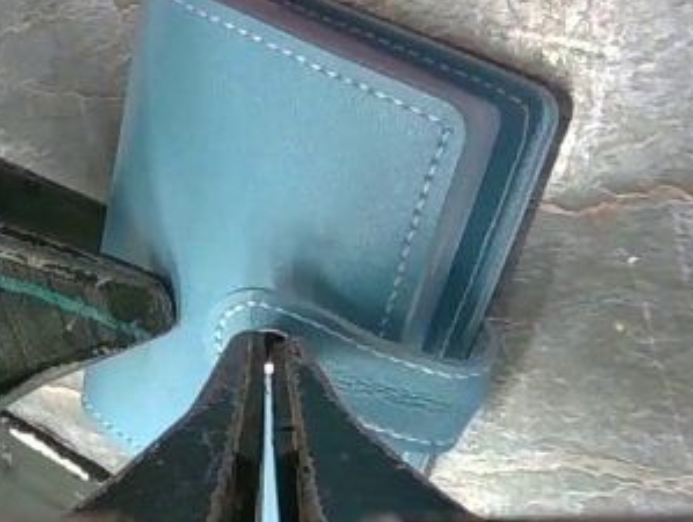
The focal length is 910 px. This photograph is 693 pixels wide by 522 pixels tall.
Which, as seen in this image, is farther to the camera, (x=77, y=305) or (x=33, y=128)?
(x=33, y=128)

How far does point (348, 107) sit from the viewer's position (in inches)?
5.64

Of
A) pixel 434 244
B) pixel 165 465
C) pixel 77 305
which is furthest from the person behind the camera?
pixel 77 305

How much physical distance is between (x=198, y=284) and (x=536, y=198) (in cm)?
6.5

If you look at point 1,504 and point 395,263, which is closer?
point 395,263

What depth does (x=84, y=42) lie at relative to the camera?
198 millimetres

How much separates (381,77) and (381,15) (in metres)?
0.024

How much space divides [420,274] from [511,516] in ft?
0.188

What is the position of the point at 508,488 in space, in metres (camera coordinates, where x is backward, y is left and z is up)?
(-0.173, -0.030, -0.042)

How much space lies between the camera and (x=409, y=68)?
144mm

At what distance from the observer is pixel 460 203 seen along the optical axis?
5.49 inches

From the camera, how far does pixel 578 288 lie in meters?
0.154

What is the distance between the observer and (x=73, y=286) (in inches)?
6.53

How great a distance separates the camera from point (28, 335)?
167 mm

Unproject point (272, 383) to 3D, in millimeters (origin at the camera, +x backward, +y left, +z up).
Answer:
(-126, 10, -17)

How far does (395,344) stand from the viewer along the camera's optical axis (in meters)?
0.152

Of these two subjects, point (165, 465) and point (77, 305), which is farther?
point (77, 305)

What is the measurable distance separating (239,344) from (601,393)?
0.063m

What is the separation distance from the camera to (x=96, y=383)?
0.202 meters

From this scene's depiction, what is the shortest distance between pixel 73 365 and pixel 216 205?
4.3cm

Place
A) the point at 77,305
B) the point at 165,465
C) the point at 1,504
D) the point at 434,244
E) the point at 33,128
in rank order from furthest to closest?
the point at 1,504 → the point at 33,128 → the point at 77,305 → the point at 434,244 → the point at 165,465

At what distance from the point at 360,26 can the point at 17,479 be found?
6.96 inches

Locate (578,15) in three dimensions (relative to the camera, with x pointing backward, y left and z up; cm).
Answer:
(-14.1, -3.5, 3.8)
